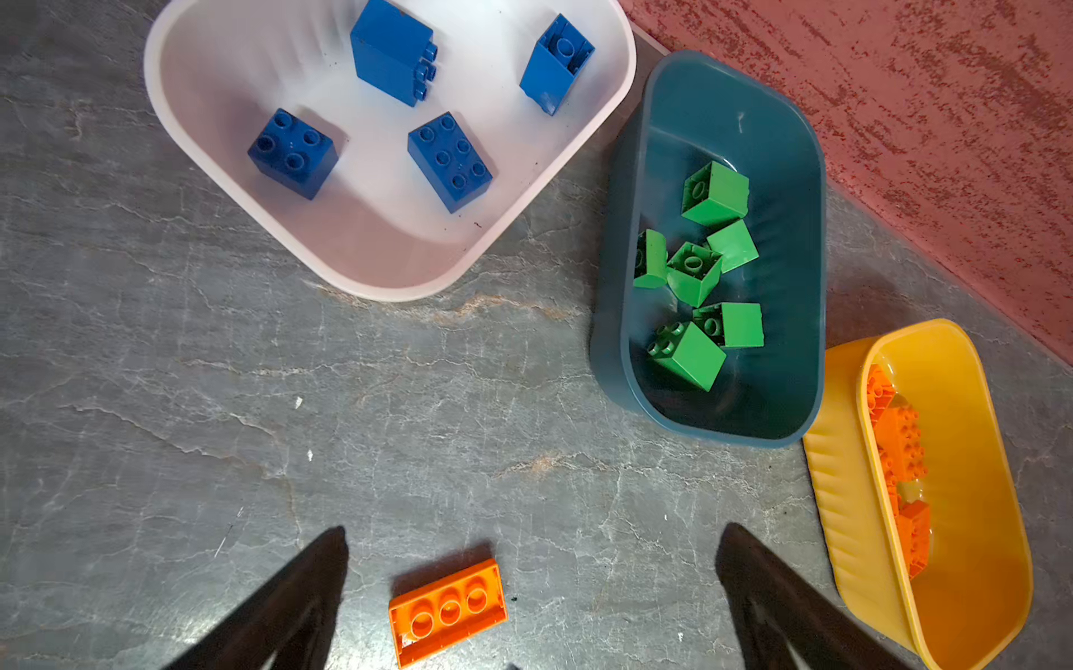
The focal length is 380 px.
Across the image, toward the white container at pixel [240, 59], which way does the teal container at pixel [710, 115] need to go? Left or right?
left
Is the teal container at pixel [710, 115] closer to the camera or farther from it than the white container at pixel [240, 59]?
farther
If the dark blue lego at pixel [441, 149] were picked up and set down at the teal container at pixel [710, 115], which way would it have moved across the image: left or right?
right
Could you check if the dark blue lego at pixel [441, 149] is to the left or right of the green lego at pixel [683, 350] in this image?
left
